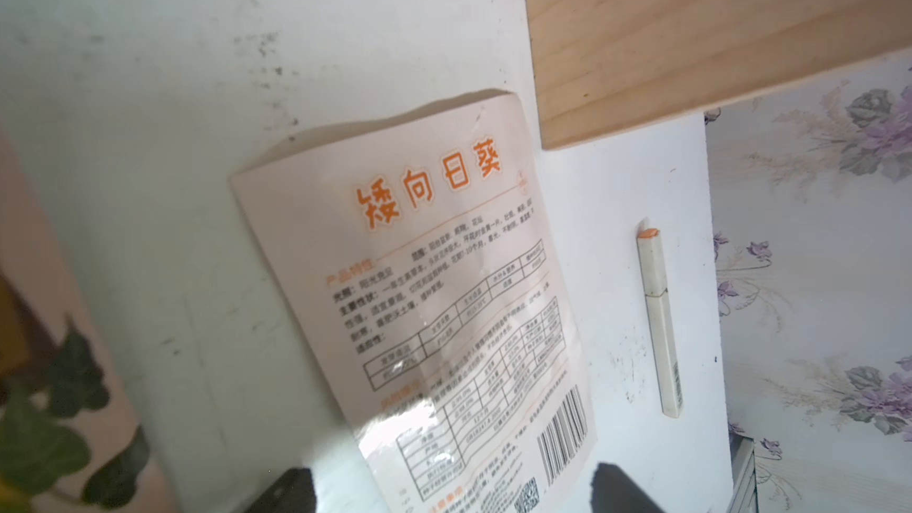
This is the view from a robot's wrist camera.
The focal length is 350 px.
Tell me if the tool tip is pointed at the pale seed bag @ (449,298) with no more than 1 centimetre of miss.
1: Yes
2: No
2

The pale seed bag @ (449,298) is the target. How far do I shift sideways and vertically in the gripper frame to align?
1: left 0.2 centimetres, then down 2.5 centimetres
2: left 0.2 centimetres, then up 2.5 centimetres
2

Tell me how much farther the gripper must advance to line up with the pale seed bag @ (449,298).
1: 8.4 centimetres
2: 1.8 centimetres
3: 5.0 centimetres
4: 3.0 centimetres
3

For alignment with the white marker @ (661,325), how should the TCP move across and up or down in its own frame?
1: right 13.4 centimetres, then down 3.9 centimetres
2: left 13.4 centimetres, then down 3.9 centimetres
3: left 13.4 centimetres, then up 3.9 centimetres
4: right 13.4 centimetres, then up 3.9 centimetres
1

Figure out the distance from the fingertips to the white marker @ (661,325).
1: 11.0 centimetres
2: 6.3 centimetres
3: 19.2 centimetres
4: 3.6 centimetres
3

